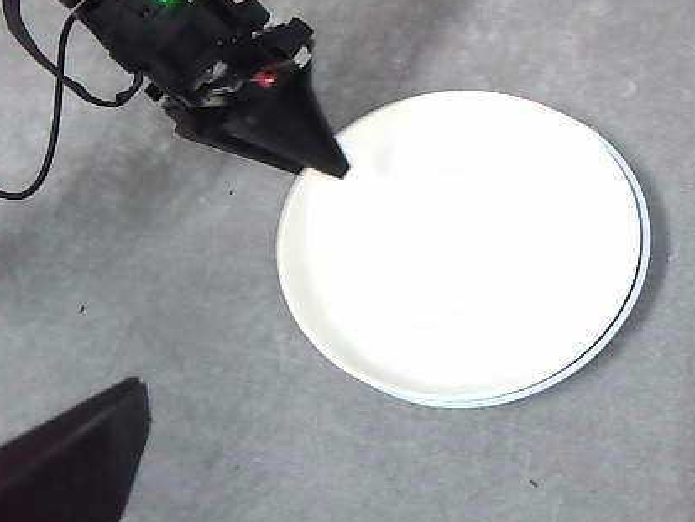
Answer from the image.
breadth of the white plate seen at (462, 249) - 215 mm.
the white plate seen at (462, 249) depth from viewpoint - 454 mm.
